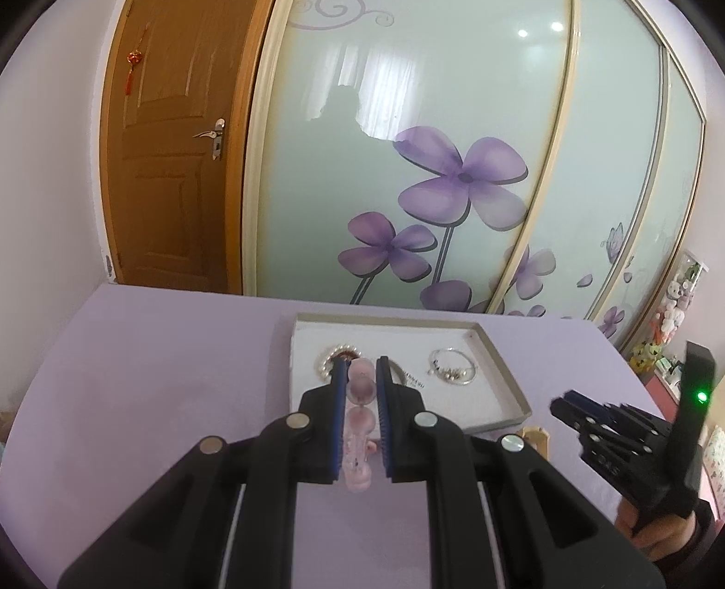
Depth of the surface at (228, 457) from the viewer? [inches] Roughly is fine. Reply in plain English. Relative to the camera, the surface at (228, 457) sits at a depth of 2 inches.
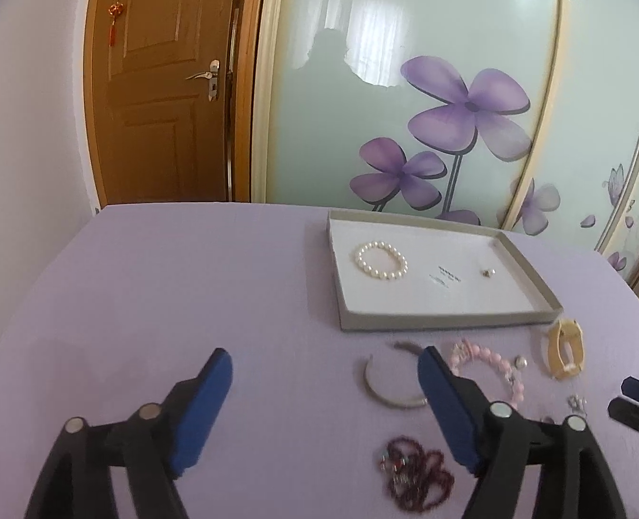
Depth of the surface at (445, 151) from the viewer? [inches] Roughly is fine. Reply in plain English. Relative to the camera, the surface at (445, 151) sits at a depth of 29 inches.
